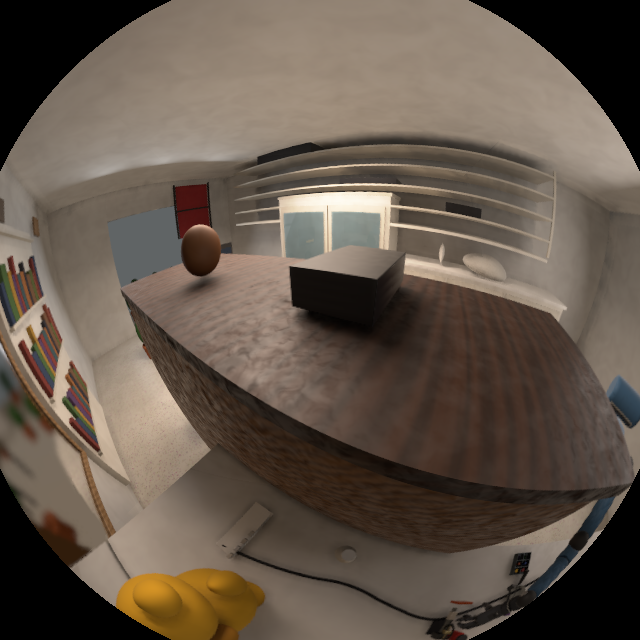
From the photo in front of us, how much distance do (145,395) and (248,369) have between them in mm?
3120

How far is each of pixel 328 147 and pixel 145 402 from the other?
485.2cm

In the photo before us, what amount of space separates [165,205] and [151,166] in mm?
1579

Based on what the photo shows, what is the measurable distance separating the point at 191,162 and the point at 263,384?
4195mm

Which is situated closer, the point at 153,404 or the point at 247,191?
the point at 153,404

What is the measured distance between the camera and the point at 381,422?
0.239 metres

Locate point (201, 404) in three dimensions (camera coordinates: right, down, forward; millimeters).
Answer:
(-432, 308, 650)

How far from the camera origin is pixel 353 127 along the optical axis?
75.36 inches

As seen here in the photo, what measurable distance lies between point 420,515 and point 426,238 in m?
3.569

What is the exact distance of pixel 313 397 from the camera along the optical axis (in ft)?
0.923

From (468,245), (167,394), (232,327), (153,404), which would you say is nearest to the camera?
(232,327)

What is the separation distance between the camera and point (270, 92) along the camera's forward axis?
104.0 centimetres

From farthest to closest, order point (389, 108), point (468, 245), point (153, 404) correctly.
point (468, 245) > point (153, 404) > point (389, 108)

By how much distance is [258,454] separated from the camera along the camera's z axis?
21.45 inches

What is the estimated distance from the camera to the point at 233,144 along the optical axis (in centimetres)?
220.8

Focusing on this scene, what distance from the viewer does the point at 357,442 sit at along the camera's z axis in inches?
8.52

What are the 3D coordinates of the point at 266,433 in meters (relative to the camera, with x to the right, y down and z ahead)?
(-0.113, 0.239, 0.394)

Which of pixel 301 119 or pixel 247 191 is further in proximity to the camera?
pixel 247 191

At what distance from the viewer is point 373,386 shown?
296mm

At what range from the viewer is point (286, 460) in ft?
1.398

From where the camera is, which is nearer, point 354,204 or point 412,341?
point 412,341

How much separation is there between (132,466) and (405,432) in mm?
2733

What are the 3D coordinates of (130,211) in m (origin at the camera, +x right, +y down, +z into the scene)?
(-3.882, -2.222, 2.704)
